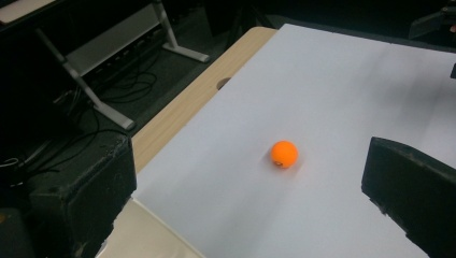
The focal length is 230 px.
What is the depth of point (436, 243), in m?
0.060
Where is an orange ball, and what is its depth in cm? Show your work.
Location: (284, 151)
Edge pixels: (274, 144), (293, 162)
Span in the image = sqrt((293 - 274)^2 + (162 - 144)^2) = 26 px
Actual span ≈ 3.7 cm
Depth = focal length * actual span / span in the image = 230 * 3.7 / 26 = 32.7 cm
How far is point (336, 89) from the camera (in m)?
0.447
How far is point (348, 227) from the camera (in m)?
0.298
